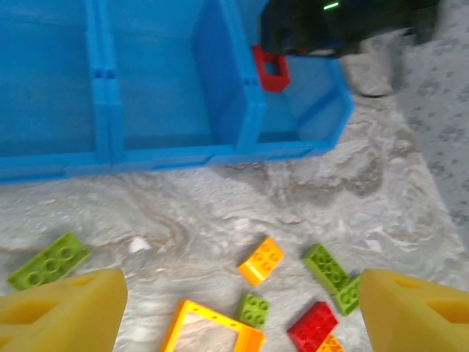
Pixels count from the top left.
Input: Camera-to-lime green lego located at (59, 259) range?
A. 52.6 centimeters
B. 7.6 centimeters
C. 27.6 centimeters
D. 14.5 centimeters
Output: C
Input: Along the tool's pointing axis, how far past the tip is the small green brick located at (318, 259)?
A. 37.4 centimeters
B. 24.4 centimeters
C. 87.8 centimeters
D. 57.3 centimeters
Output: B
Input: left or right of the jaws: the lime green lego located at (59, 259)
A. right
B. left
Output: B
Input: How big is the sideways gap from the hand to the small green brick located at (318, 259), and which way?
A. 10.8 centimeters left
B. 10.8 centimeters right
Output: B
